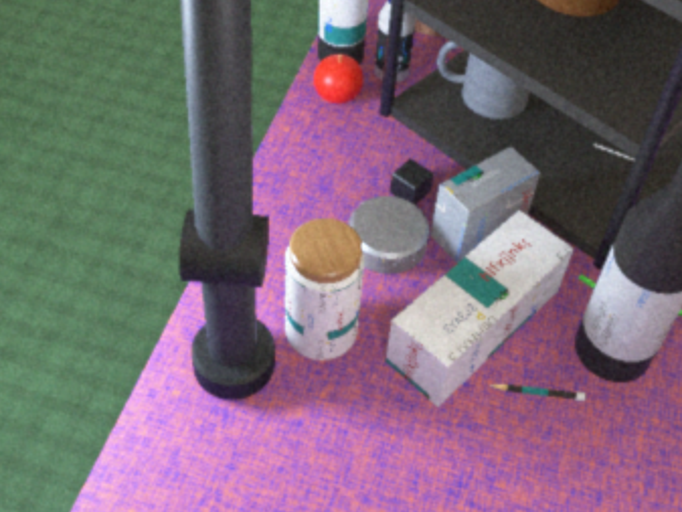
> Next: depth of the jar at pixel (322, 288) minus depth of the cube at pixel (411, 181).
-20.1 cm
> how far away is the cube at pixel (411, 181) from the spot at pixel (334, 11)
24.2 cm
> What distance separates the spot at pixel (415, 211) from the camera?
100.3 cm
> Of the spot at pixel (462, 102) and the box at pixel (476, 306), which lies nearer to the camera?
The box at pixel (476, 306)
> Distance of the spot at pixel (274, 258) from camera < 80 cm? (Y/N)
N
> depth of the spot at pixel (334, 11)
111.1 cm
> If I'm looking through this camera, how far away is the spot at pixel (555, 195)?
105.0 cm
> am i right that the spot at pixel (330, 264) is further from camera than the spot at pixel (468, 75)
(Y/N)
N
